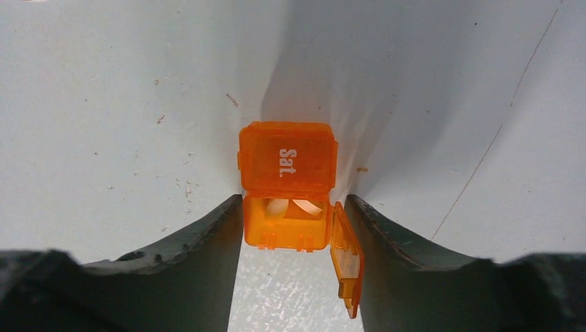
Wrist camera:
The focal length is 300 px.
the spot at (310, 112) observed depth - 137 mm
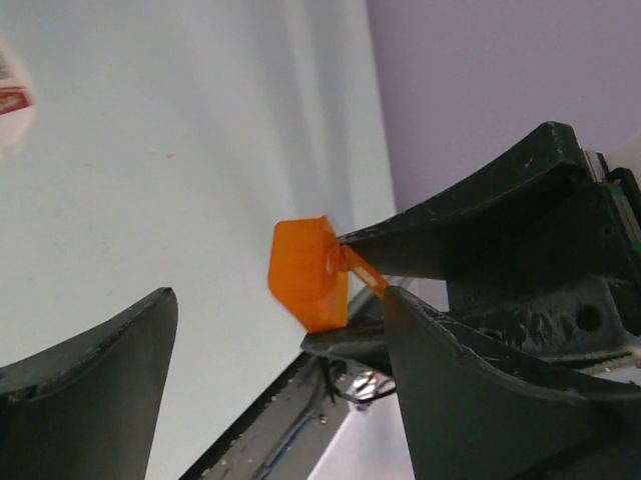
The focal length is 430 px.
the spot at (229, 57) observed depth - 389 mm
